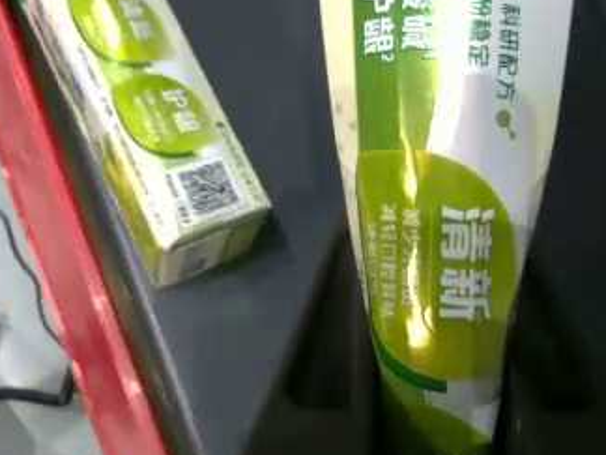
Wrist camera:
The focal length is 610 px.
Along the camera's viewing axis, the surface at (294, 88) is 27.0 centimetres out.
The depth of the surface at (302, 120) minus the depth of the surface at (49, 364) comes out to -81.1 centimetres.
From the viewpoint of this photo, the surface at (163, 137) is 18.9 centimetres away.
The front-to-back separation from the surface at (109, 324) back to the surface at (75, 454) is 82.5 centimetres.
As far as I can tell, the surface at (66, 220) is 23.3 centimetres from the camera.
